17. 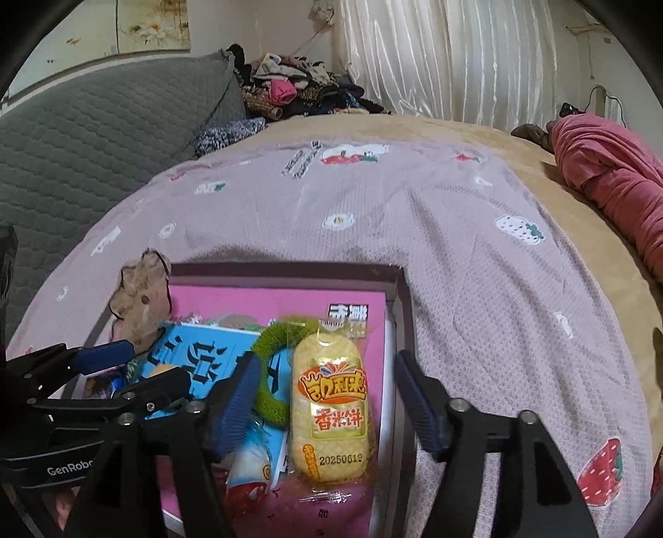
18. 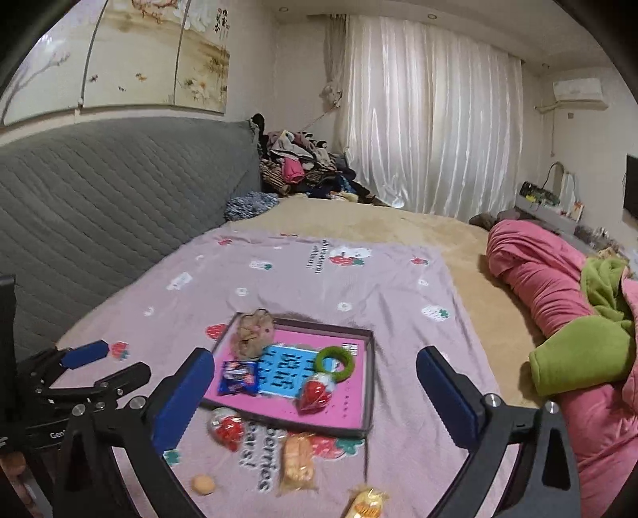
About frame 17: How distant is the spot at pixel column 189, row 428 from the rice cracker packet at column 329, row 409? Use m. About 0.068m
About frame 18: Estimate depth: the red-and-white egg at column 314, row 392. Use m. About 0.350m
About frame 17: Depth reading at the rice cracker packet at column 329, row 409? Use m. About 0.112m
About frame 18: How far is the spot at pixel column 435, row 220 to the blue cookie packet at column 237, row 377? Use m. About 1.451m
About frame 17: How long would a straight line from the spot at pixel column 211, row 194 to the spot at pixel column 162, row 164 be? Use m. About 0.600m
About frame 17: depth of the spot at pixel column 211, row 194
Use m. About 0.410m
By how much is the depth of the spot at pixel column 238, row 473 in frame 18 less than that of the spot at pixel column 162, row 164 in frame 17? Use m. 0.467m
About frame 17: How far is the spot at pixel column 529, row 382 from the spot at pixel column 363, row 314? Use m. About 0.145m
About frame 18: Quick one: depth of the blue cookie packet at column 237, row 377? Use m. About 0.387m
